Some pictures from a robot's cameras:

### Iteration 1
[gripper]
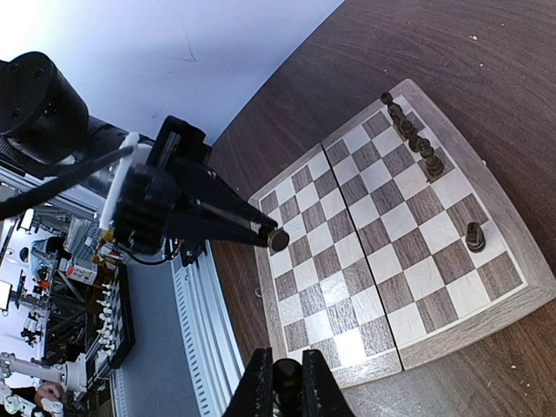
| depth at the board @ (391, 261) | 25.6 cm |
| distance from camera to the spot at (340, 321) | 26.7 cm |

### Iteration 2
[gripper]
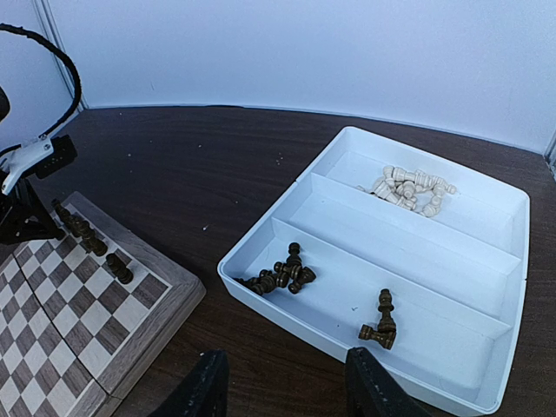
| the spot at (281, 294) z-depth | 27.4 cm |

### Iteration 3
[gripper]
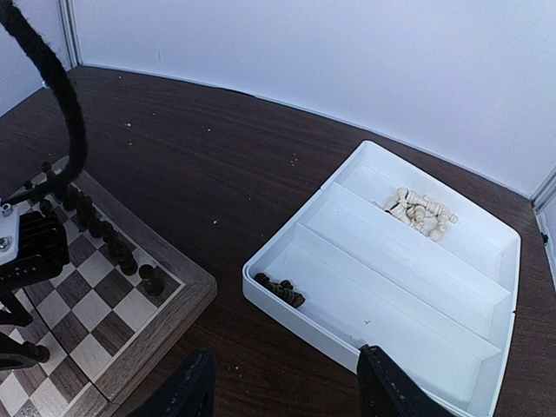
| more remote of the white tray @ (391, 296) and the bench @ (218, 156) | The bench |
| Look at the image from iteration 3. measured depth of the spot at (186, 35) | 50.0 cm |
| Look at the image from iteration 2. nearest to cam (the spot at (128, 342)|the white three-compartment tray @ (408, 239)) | The spot at (128, 342) |

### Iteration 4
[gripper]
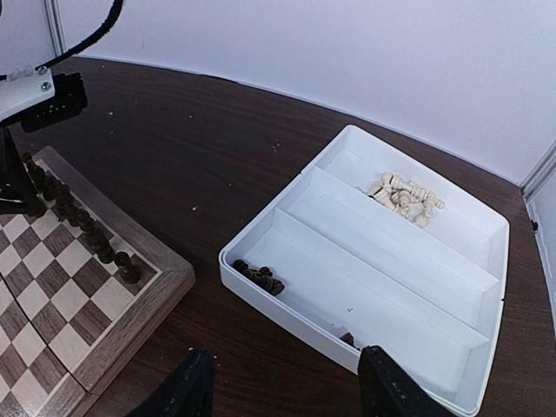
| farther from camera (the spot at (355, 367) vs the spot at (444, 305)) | The spot at (444, 305) |
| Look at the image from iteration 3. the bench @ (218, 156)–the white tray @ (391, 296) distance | 28.3 cm |
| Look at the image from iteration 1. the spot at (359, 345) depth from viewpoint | 24.4 cm |
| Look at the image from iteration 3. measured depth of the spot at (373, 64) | 44.1 cm |
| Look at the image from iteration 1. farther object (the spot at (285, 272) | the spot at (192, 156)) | The spot at (285, 272) |
